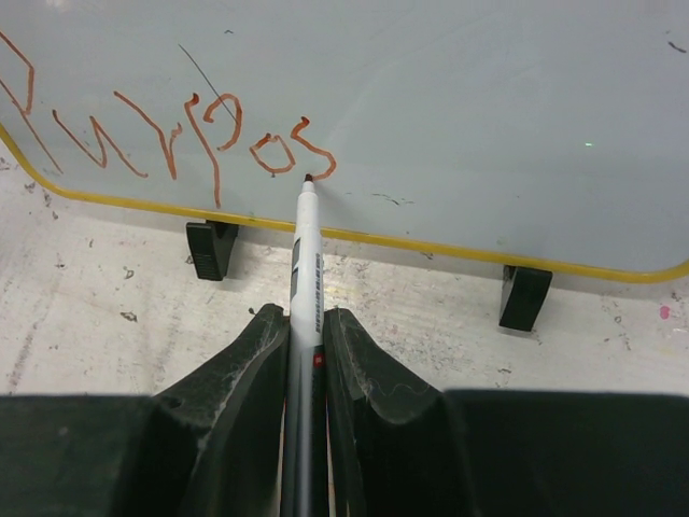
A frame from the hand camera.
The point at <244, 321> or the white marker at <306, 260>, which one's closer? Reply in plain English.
In this photo, of the white marker at <306, 260> and the point at <244, 321>, the one closer to the camera is the white marker at <306, 260>.
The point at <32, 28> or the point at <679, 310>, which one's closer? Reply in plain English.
In this photo, of the point at <679, 310> and the point at <32, 28>, the one closer to the camera is the point at <32, 28>.
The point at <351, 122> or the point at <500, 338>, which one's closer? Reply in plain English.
In this photo, of the point at <500, 338> and the point at <351, 122>, the one closer to the camera is the point at <351, 122>.
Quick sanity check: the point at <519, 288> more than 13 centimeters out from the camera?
yes
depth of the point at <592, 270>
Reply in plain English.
The depth of the point at <592, 270> is 18.2 centimeters.
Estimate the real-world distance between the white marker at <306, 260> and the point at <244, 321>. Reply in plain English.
A straight line from the white marker at <306, 260> to the point at <244, 321> would be 9.7 centimeters long.
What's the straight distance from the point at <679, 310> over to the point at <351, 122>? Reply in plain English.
The estimated distance from the point at <351, 122> to the point at <679, 310> is 15.4 centimeters.
